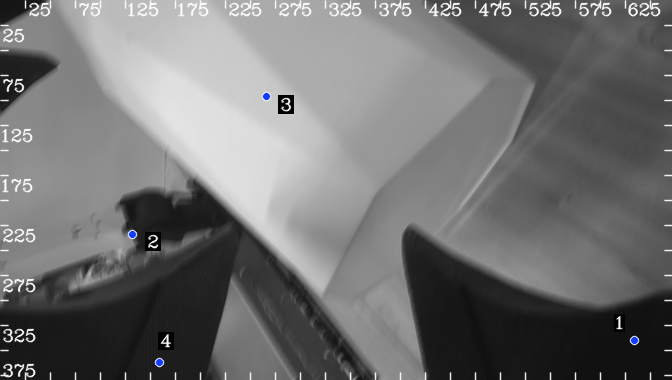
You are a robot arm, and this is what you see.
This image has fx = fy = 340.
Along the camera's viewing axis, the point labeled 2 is 52.0 cm out.
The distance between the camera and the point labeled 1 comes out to 3.9 cm.
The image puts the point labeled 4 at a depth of 8.3 cm.
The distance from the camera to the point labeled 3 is 14.9 cm.
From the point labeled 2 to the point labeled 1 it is 59.2 cm.
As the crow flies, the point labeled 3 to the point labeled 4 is 10.7 cm.
